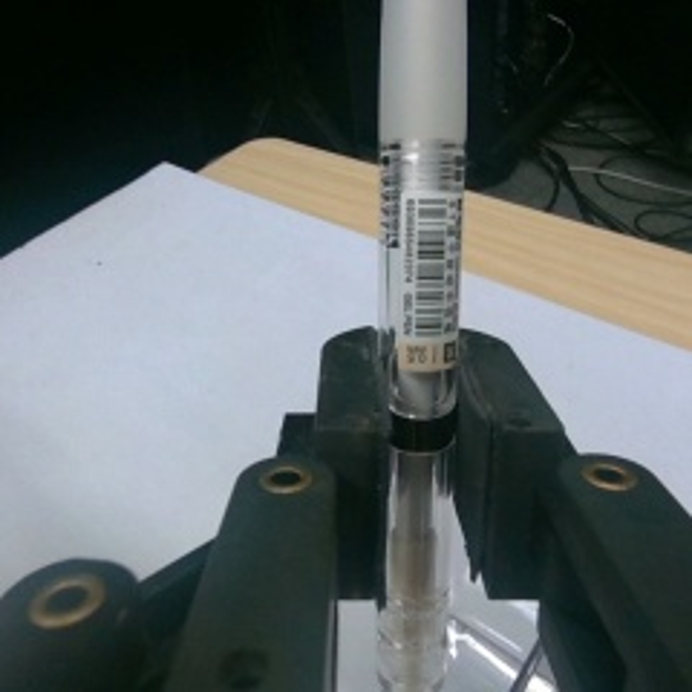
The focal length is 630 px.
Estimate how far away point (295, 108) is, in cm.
136.6
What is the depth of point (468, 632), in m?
0.198
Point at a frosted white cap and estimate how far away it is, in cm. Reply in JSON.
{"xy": [422, 50], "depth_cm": 8.0}
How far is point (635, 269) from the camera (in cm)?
34.2
